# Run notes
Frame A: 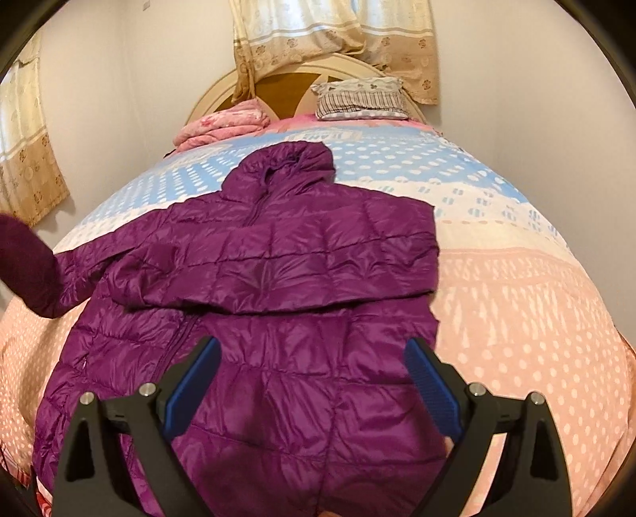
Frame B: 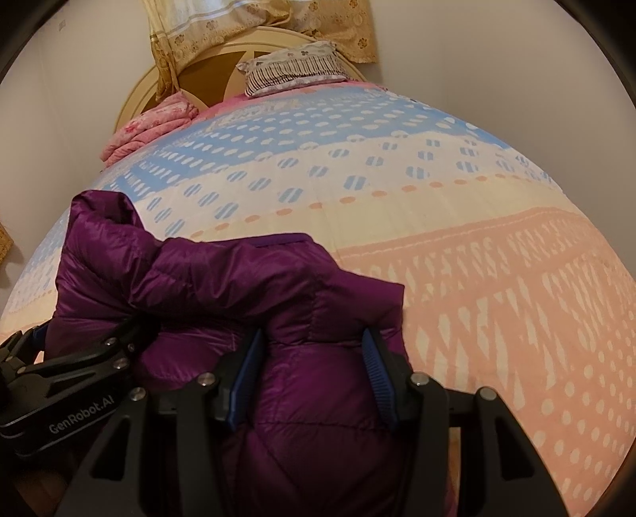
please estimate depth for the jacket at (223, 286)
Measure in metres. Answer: 0.101 m
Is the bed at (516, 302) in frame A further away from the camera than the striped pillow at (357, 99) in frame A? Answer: no
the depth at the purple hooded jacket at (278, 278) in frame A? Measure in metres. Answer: 0.236 m
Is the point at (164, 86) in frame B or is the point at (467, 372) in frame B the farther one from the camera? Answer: the point at (164, 86) in frame B
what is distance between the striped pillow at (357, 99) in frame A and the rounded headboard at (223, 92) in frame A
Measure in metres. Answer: 0.962 m
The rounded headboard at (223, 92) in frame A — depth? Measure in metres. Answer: 1.337 m
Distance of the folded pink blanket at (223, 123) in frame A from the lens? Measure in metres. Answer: 1.136 m
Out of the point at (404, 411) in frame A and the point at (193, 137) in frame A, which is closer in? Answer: the point at (404, 411) in frame A
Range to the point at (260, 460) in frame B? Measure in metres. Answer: 0.072 m
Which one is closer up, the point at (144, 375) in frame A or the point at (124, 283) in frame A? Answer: the point at (144, 375) in frame A
